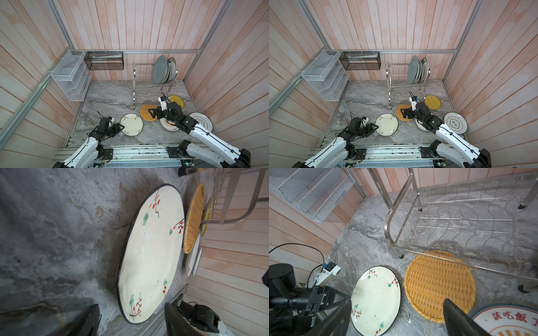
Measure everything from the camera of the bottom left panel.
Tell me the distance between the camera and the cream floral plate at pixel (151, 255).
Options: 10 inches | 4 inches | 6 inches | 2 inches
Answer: 6 inches
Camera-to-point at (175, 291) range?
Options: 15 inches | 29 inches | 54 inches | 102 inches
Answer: 15 inches
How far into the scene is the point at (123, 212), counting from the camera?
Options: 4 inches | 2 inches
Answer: 4 inches
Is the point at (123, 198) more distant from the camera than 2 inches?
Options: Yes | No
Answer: Yes
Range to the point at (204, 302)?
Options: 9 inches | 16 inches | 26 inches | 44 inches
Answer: 26 inches
